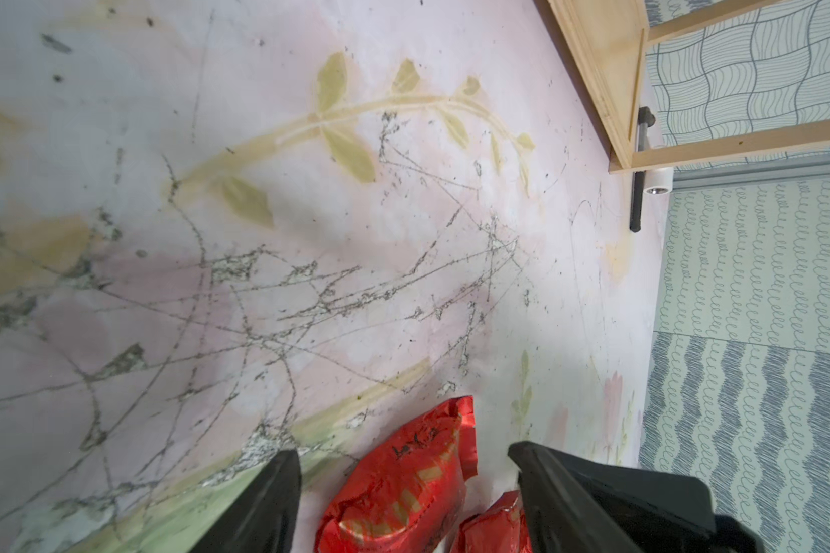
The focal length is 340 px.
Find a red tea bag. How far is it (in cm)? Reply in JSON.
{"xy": [392, 513], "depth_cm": 13.2}
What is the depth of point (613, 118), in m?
0.332
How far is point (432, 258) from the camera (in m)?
0.186
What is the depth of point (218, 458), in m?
0.114
